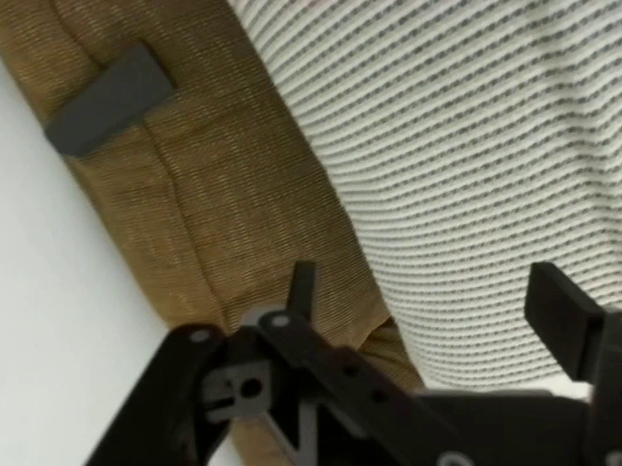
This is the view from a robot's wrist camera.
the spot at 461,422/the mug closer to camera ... not in frame
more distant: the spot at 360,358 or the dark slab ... the dark slab
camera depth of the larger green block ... no larger green block in this image
